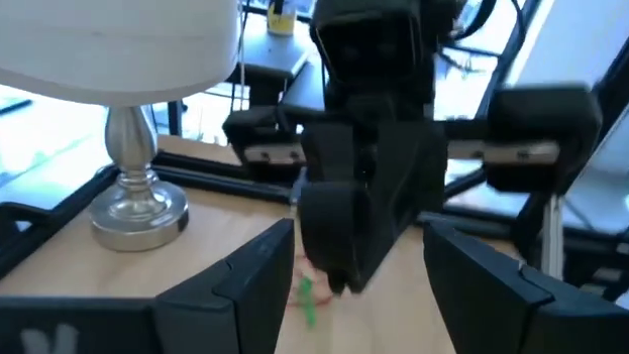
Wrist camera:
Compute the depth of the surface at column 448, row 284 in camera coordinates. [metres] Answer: The depth is 0.088 metres.
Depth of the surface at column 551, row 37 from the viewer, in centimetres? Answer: Roughly 258.9 centimetres.
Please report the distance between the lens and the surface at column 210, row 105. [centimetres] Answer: Roughly 291.0 centimetres from the viewpoint.
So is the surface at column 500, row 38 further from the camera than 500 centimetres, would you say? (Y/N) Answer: N.
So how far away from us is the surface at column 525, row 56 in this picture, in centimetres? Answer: 273.6 centimetres or so.
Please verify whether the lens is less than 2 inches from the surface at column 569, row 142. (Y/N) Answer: N.
